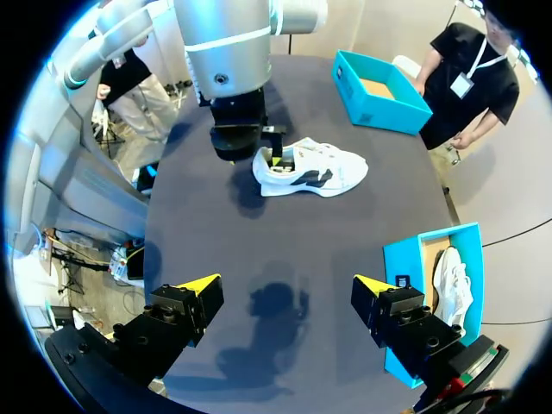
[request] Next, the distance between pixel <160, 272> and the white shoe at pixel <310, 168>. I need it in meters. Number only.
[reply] 0.451
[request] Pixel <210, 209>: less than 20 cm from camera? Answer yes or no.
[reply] no
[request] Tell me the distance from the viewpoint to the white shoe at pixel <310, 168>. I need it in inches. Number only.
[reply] 14.6
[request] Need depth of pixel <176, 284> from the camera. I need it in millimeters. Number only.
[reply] 363
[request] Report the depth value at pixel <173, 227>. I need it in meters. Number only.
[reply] 0.408
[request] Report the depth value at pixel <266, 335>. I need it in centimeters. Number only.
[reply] 34.2
